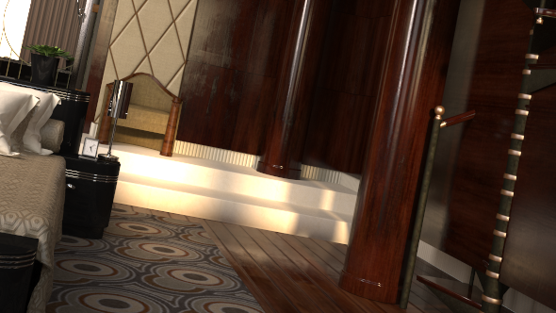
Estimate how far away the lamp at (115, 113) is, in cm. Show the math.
Edges: (123, 80), (107, 160)
Actual size ~ 39.7 cm
Size in the image = sqrt((123 - 107)**2 + (160 - 80)**2) = 82 px
Focal length ~ 840 px
Distance = focal length * actual size / size in the image = 840 * 39.7 / 82 = 406.7 cm
